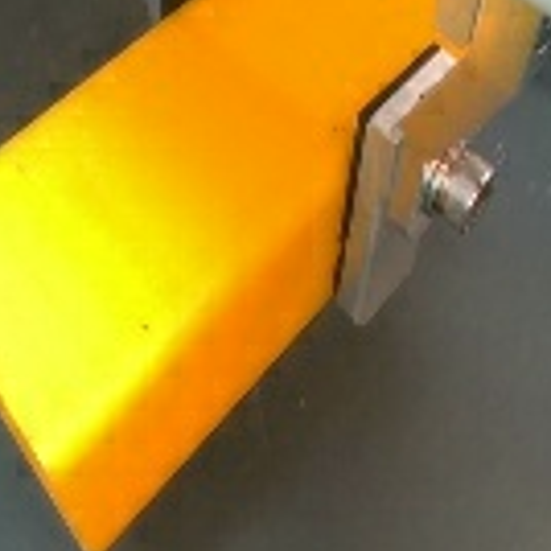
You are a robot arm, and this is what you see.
(1) Camera distance of the point at 425,544?
Solution: 17.7 cm.
(2) Say the depth of the point at 22,355.
Solution: 10.2 cm.
(3) Depth reading at the point at 335,326?
Solution: 20.9 cm.
(4) What's the distance to the point at 339,207 from the camera position?
Solution: 12.9 cm.
(5) Next: the point at 384,137 or the point at 277,409, which is closer to the camera?
Solution: The point at 384,137.
(6) I'd like the distance from the camera to the point at 355,84.
Solution: 13.5 cm.
